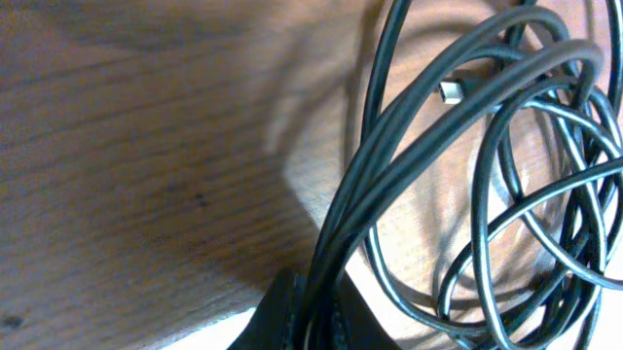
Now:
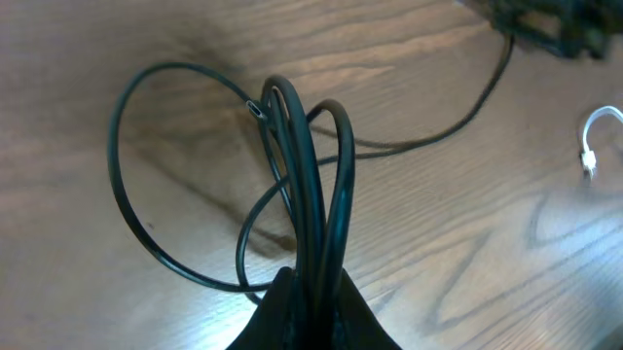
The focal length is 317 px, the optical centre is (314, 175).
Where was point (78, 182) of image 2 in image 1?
out of view
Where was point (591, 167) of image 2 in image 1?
out of view
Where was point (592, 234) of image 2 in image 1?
out of view
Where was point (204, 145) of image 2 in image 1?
[208, 70]
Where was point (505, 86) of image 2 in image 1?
out of view
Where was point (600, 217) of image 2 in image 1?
out of view
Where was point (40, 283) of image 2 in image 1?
out of view
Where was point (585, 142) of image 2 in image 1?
out of view
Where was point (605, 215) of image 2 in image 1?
out of view
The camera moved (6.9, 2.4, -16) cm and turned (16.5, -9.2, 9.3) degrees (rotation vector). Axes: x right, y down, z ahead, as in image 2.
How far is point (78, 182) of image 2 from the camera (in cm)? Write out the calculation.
In image 1: out of view, so can't triangulate
Estimated depth: about 21.5 cm
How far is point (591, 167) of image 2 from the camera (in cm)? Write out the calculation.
In image 1: out of view, so can't triangulate
Estimated depth: about 35.4 cm
